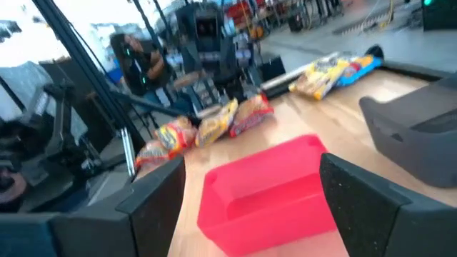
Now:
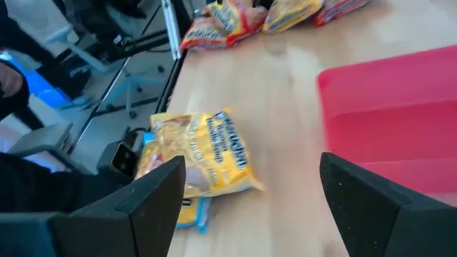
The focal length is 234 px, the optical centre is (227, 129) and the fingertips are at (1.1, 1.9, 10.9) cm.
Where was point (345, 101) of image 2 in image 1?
[233, 189]
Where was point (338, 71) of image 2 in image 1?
[223, 168]
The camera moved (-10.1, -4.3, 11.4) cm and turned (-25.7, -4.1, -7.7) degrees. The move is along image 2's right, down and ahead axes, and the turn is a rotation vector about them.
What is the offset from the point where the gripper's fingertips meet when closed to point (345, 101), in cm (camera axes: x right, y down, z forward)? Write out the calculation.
In image 1: (233, 189)
Lens distortion: small
Without the rotation = (233, 189) rotated by (25.7, 4.1, 7.7) degrees = (249, 84)
Parallax in x = 249 − 345 = -96 px
Pixels from centre = 249 − 227 = 22 px
Depth = (focal length × move right − pixels from centre × move ahead) / parallax = (234 × (-10.1) − 22 × 11.4) / (-96) = (-2363.4 − 250.8) / (-96) = -2614.2 / (-96) = 27.2 cm
Right of the camera ≈ 13.9 cm
Down from the camera ≈ -3.3 cm
Offset = (right, down, depth) − fingertips = (13.9, -3.3, 27.2) − (1.1, 1.9, 10.9) = (12.8, -5.2, 16.3) cm
Is that point where the fingertips would close? no
